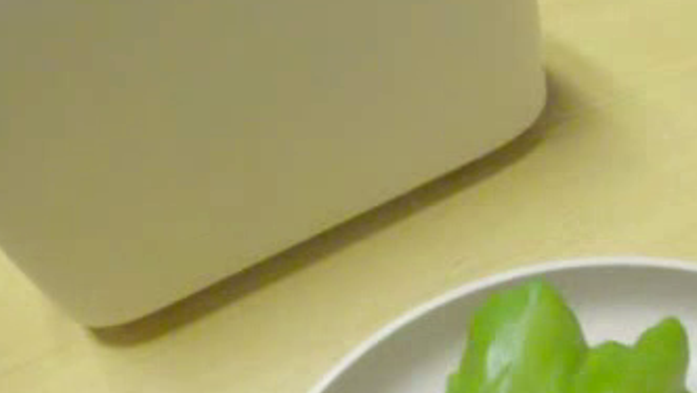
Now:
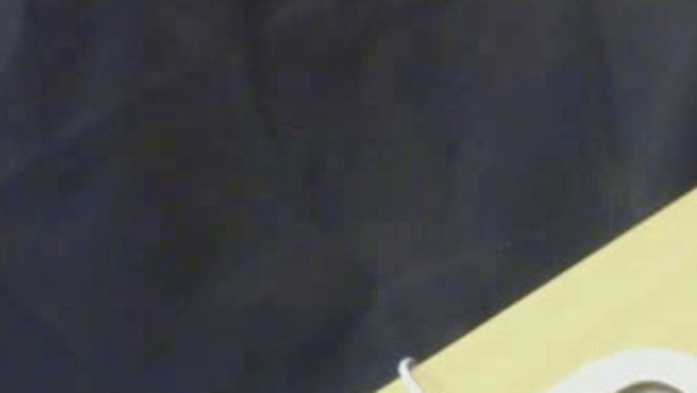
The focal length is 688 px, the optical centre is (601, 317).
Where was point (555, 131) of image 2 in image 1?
out of view
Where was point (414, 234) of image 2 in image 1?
out of view
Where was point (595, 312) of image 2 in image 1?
out of view
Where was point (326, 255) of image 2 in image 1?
out of view
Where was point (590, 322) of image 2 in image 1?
out of view
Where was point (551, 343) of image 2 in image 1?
out of view
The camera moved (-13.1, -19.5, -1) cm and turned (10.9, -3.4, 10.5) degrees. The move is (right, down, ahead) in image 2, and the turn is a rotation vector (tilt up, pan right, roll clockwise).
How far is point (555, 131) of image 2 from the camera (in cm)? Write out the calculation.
Same point in image 1: out of view, so can't triangulate
Estimated depth ≈ 70.6 cm
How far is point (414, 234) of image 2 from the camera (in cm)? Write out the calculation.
Same point in image 1: out of view, so can't triangulate
Estimated depth ≈ 69.1 cm
